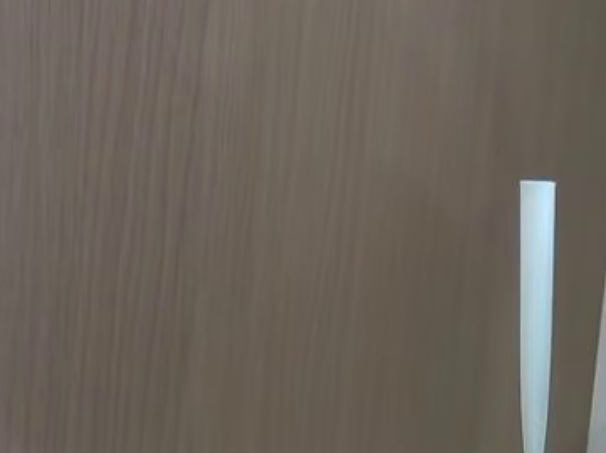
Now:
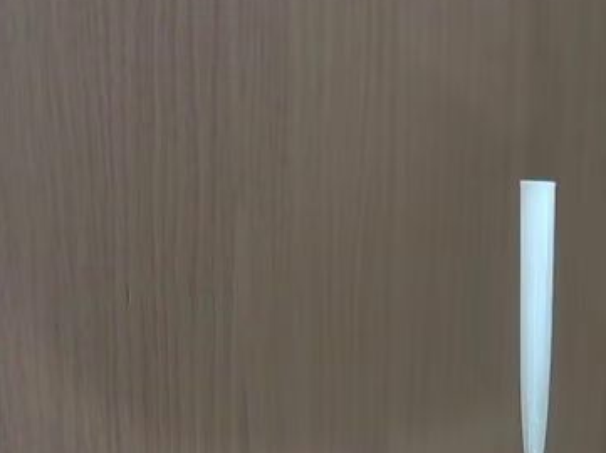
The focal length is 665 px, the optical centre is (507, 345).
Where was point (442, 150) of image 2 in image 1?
[399, 242]
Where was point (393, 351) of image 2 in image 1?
[339, 429]
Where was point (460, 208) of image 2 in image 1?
[414, 296]
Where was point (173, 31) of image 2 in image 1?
[153, 135]
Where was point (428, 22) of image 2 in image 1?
[394, 128]
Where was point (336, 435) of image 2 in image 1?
out of view
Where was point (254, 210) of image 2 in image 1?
[214, 296]
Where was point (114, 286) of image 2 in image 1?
[73, 365]
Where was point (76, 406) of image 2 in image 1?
out of view
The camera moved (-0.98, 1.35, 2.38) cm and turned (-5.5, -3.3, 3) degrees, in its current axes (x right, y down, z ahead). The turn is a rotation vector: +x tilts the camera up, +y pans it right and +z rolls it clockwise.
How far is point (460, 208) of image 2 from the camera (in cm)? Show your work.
In image 1: (414, 296)
Lens distortion: small
Corrected for the turn = (414, 296) rotated by (5.5, 3.3, -3) degrees = (448, 236)
Parallax in y = 236 - 208 = 28 px
Pixels from centre = 236 - 345 = -109 px
Depth = (focal length * move down - pixels from centre * move ahead) / parallax = (665 * 1.35 - (-109) * 2.38) / 28 = (897.75 - (-259.42)) / 28 = 1157.17 / 28 = 41.3 cm
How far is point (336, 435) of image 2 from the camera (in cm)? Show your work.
In image 1: out of view, so can't triangulate
Estimated depth ≈ 35.5 cm
